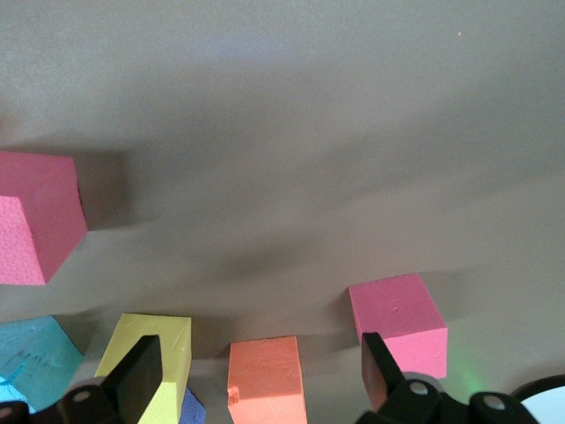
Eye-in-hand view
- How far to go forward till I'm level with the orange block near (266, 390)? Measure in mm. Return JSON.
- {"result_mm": 103}
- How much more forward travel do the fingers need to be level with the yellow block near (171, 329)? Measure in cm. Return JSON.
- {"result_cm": 12.2}
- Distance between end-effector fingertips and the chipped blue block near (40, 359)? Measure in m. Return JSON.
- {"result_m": 0.227}
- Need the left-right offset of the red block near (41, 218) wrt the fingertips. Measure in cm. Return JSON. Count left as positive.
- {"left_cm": 13.1}
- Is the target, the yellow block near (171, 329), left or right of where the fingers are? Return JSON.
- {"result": "left"}
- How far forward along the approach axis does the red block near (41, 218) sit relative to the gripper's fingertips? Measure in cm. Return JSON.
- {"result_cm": 4.2}
